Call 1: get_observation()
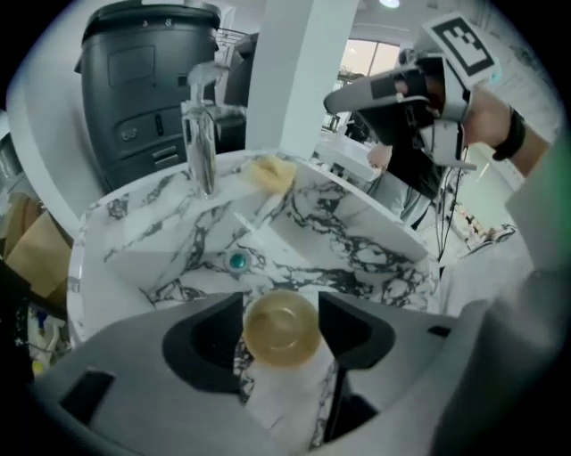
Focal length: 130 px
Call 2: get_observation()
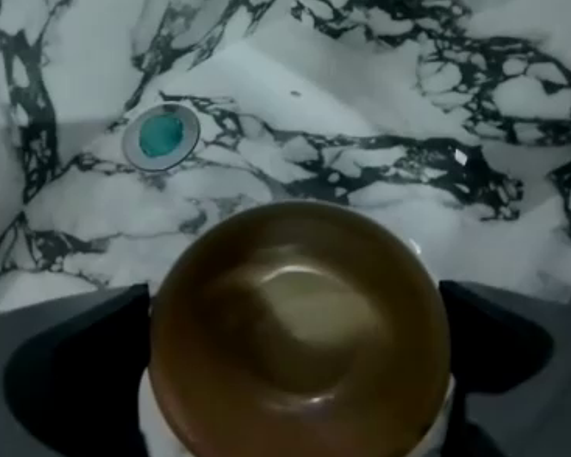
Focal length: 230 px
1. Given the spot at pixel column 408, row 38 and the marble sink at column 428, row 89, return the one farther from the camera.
marble sink at column 428, row 89
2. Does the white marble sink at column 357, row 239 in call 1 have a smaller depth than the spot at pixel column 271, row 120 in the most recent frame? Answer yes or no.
no
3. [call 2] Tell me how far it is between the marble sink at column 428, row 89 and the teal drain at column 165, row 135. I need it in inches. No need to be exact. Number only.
9
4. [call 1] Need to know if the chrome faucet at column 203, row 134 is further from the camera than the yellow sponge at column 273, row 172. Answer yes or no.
no
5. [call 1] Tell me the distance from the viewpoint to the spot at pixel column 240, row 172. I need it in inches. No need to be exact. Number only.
11
